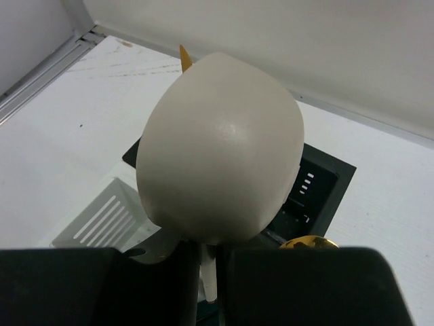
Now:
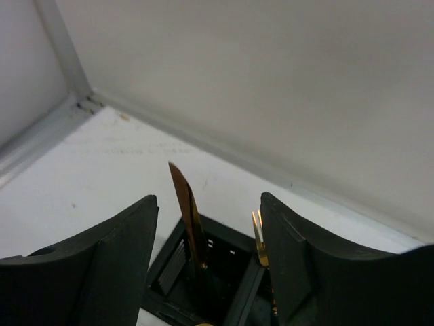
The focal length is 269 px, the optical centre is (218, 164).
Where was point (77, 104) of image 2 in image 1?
[81, 39]
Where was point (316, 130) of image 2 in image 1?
[322, 19]
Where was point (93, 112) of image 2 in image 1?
[96, 43]
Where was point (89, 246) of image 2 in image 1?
on the gripper
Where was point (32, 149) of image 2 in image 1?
[40, 81]
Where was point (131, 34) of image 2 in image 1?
out of view
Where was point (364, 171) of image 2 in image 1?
[379, 64]
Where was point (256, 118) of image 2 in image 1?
[258, 19]
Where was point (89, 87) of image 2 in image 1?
[91, 20]
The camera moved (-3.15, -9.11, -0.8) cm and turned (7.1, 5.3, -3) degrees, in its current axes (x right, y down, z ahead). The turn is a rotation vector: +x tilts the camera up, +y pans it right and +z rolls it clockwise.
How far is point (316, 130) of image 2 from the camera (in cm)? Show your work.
Match in image 1: (322, 19)
Lens distortion: small
Corrected for the turn = (322, 19) rotated by (-7.1, -5.3, 3) degrees = (296, 68)
Parallax in y = 68 - 130 = -62 px
Pixels from centre = 68 - 164 = -96 px
Depth = (focal length × move down - pixels from centre × move ahead) / parallax = (269 × (-9.11) - (-96) × (-0.8)) / (-62) = (-2450.59 - 76.8) / (-62) = -2527.39 / (-62) = 40.8 cm
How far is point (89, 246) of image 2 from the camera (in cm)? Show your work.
Match in image 1: it moves with the camera, so can't triangulate
Depth by eye ≈ 7.8 cm
